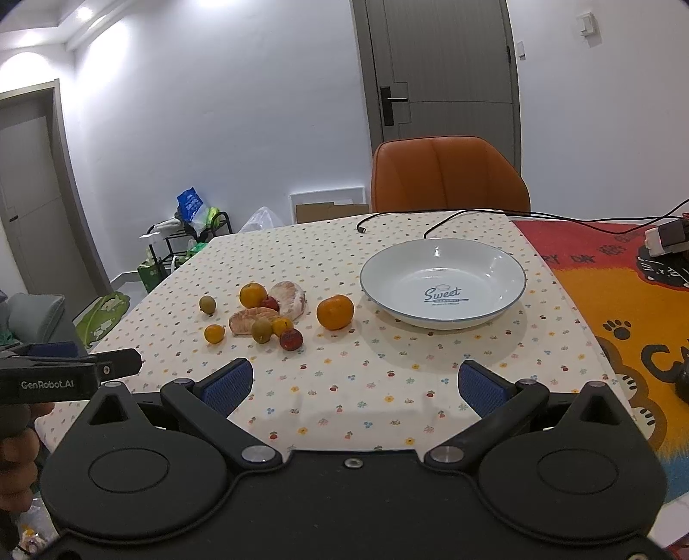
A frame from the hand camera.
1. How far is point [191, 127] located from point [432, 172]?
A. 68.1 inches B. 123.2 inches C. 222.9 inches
A.
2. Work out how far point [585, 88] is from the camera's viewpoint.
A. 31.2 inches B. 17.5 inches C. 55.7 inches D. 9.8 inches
A.
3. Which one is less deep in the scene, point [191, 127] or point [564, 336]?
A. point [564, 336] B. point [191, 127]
A.
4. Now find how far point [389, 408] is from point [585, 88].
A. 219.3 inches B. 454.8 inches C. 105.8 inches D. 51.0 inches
D.
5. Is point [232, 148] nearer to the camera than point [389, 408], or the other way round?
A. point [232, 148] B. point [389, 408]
B.
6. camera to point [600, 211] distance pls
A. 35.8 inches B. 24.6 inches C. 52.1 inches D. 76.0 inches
A.
